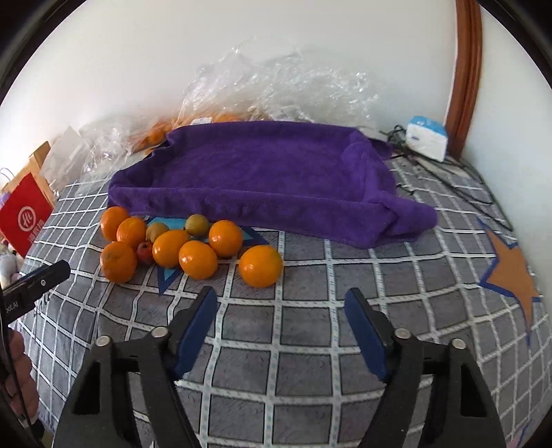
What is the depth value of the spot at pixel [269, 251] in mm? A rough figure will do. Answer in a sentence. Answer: The spot at pixel [269, 251] appears at a camera distance of 163 millimeters.
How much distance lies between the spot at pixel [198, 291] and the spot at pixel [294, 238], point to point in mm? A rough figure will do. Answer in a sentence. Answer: The straight-line distance between the spot at pixel [198, 291] and the spot at pixel [294, 238] is 99 millimeters.
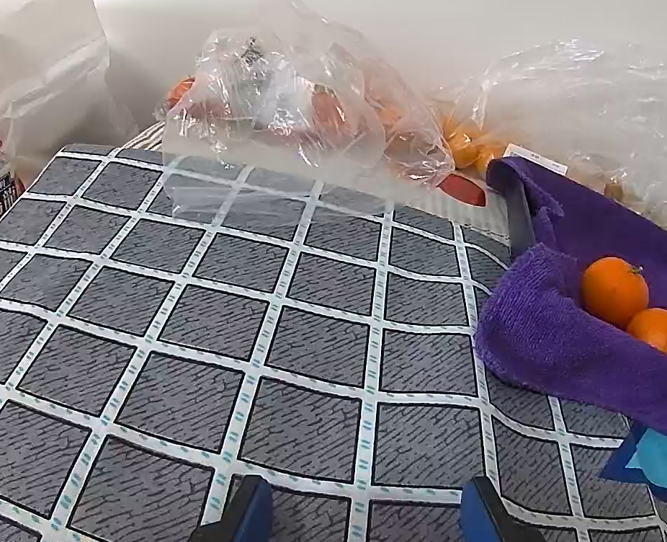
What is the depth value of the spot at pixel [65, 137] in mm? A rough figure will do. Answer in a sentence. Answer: The spot at pixel [65, 137] appears at a camera distance of 368 millimeters.
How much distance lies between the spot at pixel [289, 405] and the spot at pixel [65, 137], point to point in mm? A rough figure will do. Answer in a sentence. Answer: The straight-line distance between the spot at pixel [289, 405] and the spot at pixel [65, 137] is 384 millimeters.
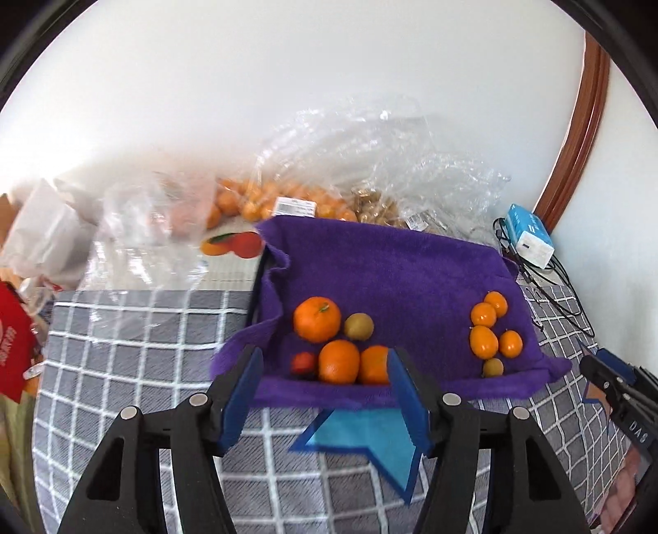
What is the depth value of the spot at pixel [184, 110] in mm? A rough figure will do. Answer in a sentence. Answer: The spot at pixel [184, 110] appears at a camera distance of 278 millimeters.
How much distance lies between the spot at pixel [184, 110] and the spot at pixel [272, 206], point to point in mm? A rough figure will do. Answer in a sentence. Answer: The straight-line distance between the spot at pixel [184, 110] and the spot at pixel [272, 206] is 226 millimeters.
